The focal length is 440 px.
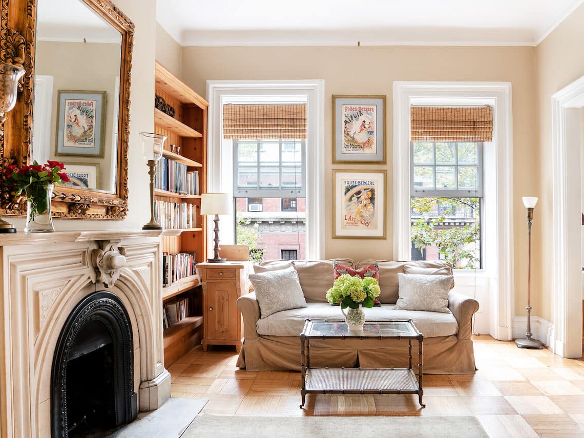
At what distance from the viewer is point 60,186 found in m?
2.31

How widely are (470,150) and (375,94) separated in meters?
1.27

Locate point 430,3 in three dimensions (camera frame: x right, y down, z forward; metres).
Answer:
(1.26, -1.95, 3.88)

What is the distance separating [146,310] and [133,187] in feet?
2.64

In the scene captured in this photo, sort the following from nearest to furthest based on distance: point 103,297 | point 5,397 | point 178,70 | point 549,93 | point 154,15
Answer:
point 5,397
point 103,297
point 154,15
point 549,93
point 178,70

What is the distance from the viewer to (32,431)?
1.99 m

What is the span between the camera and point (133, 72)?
3065mm

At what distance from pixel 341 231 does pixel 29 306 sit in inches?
122

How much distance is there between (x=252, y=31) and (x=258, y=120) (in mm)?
900

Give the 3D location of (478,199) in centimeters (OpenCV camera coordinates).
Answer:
(212, -23, 479)

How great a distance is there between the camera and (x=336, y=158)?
4617 mm

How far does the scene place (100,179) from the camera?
266cm

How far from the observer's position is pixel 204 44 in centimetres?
481

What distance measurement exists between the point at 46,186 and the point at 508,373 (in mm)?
3418

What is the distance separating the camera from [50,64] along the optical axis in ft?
7.34

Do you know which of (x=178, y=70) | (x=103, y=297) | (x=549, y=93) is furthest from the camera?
(x=178, y=70)

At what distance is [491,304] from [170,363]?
10.7 ft

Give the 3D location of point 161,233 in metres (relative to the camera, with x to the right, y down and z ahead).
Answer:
(-0.81, 0.09, 2.92)

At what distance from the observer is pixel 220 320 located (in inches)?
166

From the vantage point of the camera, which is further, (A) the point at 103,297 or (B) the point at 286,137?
(B) the point at 286,137

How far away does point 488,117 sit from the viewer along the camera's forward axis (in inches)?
179

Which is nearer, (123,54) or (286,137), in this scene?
(123,54)

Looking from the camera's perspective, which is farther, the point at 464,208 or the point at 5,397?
the point at 464,208
